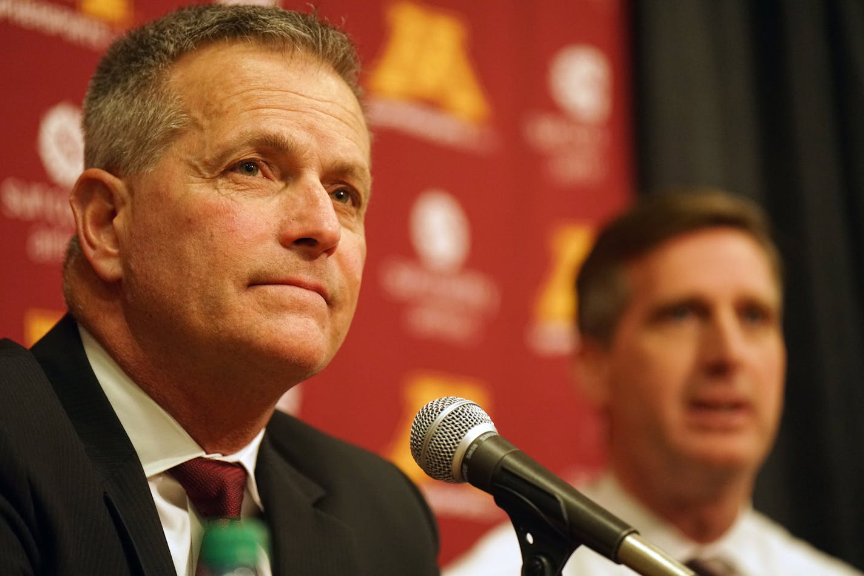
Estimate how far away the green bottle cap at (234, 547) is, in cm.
260.9
